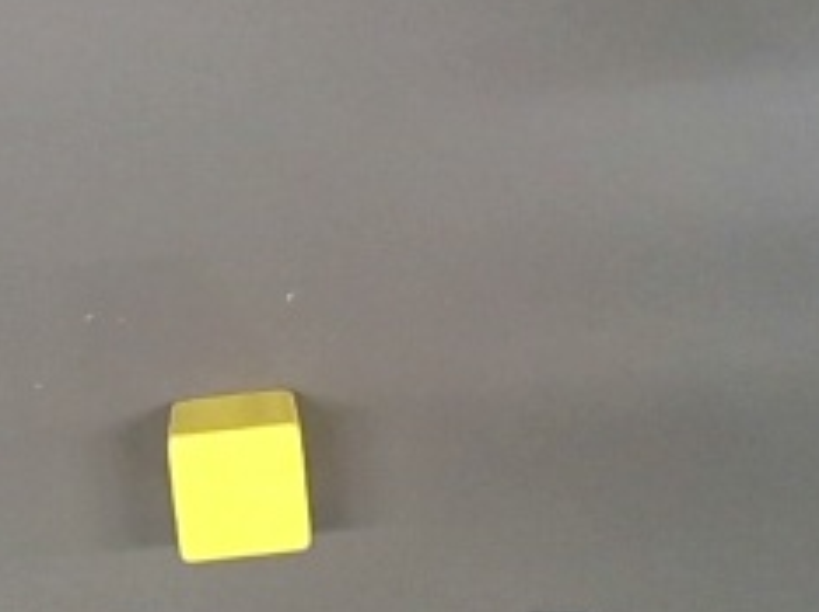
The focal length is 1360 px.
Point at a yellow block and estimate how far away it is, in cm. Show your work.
Pixel: (232, 445)
Opposite edges: (230, 398), (246, 555)
Apparent size = √((246 - 230)² + (555 - 398)²) = 158 px
Actual size ≈ 5.9 cm
Depth = focal length × actual size / apparent size = 1360 × 5.9 / 158 = 50.8 cm
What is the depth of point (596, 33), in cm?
53.1
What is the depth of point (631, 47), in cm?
53.2
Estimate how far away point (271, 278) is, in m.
0.541
